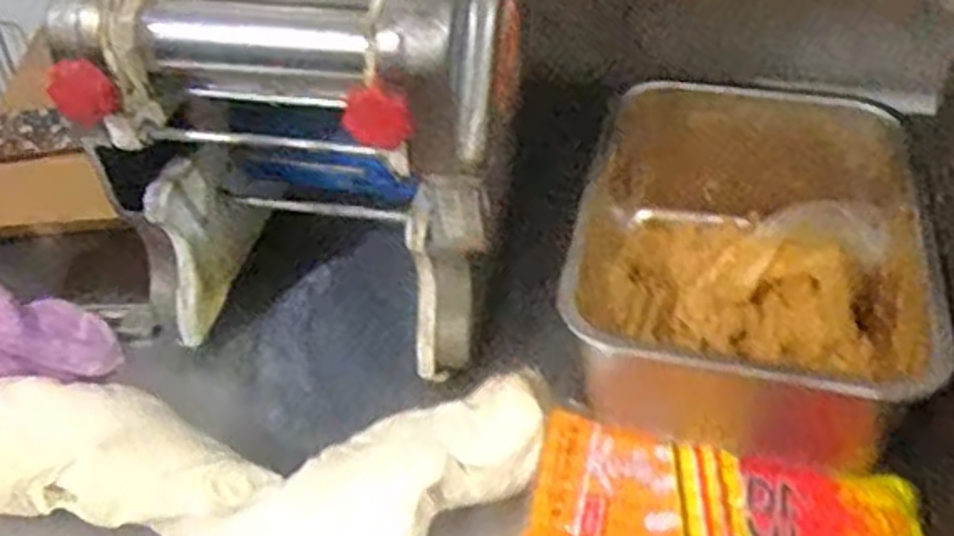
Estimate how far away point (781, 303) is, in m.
0.725
